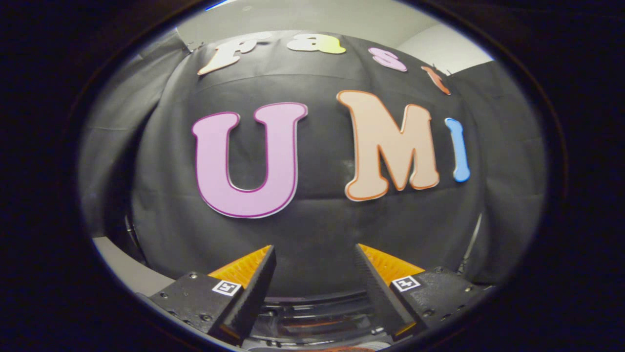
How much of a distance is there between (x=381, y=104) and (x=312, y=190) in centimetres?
30.4

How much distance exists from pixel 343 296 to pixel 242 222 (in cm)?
36.7

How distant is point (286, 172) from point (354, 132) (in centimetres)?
17.6

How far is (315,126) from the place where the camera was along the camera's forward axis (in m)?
0.323

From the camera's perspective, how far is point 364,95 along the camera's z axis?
332 mm

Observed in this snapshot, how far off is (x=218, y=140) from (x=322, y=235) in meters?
0.341

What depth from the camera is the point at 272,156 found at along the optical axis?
0.312 metres

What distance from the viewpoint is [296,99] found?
318 millimetres

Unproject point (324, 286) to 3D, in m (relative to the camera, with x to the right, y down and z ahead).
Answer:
(0.024, 0.324, 0.346)

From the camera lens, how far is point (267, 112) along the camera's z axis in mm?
307

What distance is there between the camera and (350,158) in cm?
33.3

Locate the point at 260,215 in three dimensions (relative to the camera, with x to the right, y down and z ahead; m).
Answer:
(-0.116, 0.079, 0.317)

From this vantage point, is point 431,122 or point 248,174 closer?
point 248,174

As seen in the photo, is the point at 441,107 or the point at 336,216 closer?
the point at 336,216

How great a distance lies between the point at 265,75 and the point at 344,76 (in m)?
0.213

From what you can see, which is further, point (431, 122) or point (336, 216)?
point (431, 122)

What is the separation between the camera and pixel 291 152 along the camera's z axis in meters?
0.314

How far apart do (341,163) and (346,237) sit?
19.5cm

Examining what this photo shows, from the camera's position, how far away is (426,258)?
0.394 meters

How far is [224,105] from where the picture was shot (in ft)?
1.005

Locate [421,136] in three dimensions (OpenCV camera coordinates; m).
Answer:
(0.301, -0.150, 0.368)
